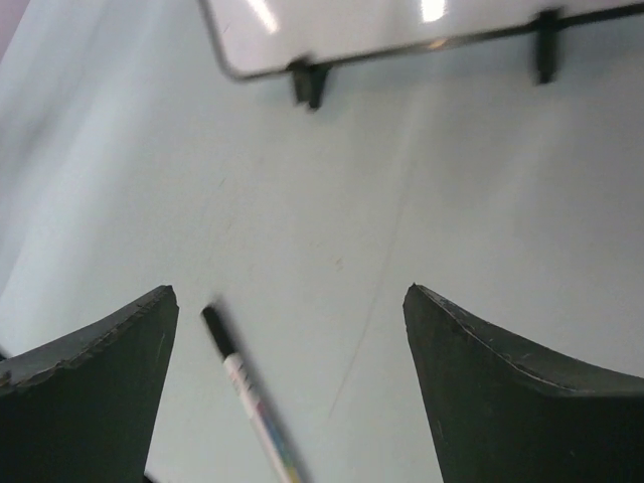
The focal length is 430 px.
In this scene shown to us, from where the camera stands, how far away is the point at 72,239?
0.409m

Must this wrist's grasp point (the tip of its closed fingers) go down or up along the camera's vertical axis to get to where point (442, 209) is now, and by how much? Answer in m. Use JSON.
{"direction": "up", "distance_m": 0.036}

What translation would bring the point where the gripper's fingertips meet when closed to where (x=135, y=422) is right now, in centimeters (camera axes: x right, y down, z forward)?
(-3.7, 2.8, -4.2)

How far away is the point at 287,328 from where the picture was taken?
0.281 m

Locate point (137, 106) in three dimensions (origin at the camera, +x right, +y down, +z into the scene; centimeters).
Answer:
(-18.5, -13.5, 42.0)

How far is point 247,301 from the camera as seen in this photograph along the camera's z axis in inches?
11.81

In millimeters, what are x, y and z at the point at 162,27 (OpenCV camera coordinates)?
(-166, -222, 437)

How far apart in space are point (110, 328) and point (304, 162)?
22.9cm

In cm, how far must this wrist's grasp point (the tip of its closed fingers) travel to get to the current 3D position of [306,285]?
13.4

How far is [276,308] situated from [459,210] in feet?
0.428

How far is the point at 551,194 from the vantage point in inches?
9.22

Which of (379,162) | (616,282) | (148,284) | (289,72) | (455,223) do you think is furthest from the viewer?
(148,284)

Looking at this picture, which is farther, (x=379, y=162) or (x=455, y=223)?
(x=379, y=162)

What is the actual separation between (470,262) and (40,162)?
1.567 feet

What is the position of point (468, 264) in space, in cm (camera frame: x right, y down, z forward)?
(8.0, 1.2, 24.3)

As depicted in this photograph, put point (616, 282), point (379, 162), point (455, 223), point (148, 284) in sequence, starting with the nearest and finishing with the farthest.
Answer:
point (616, 282) < point (455, 223) < point (379, 162) < point (148, 284)

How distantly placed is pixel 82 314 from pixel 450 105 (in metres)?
0.345

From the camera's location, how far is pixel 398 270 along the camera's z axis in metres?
0.259

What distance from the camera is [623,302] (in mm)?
208

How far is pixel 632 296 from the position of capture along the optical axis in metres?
0.207

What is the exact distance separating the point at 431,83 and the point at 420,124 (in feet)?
0.095

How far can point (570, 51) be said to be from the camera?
25.0cm

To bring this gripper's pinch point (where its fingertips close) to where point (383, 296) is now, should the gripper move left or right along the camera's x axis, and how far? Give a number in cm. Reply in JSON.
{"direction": "right", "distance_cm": 4.7}

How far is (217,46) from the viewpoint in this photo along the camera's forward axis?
32.8 centimetres

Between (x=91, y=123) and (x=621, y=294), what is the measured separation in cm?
48.1

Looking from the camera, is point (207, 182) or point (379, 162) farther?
point (207, 182)

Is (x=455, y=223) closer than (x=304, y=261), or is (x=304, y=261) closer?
(x=455, y=223)
